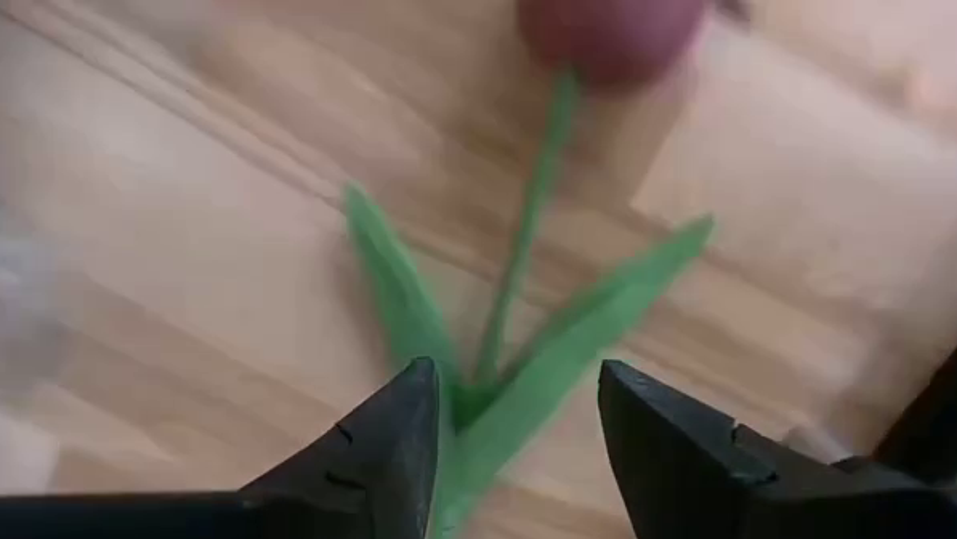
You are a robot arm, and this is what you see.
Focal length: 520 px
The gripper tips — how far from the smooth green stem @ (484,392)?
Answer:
approximately 0.032m
